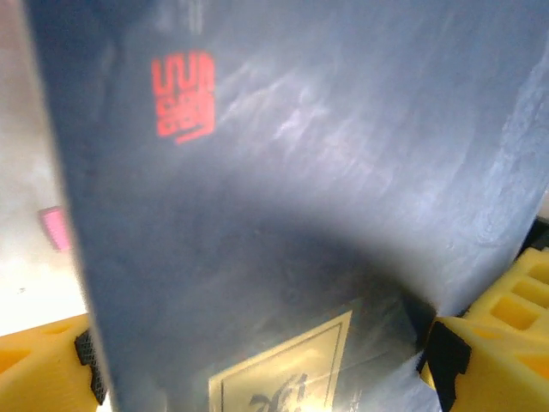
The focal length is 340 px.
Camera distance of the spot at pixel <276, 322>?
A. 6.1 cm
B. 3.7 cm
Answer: A
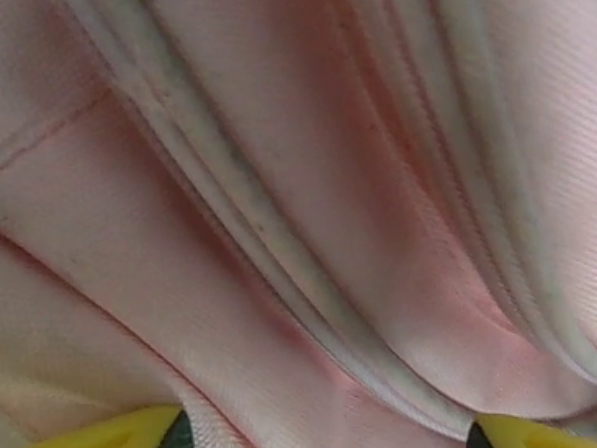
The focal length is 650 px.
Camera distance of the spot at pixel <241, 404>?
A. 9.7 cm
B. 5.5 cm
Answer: A
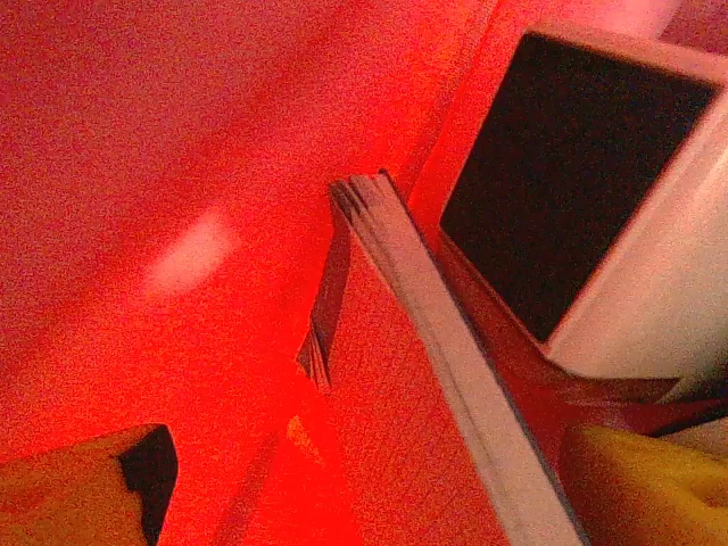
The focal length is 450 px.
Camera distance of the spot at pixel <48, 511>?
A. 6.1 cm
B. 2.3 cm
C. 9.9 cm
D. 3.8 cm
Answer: A
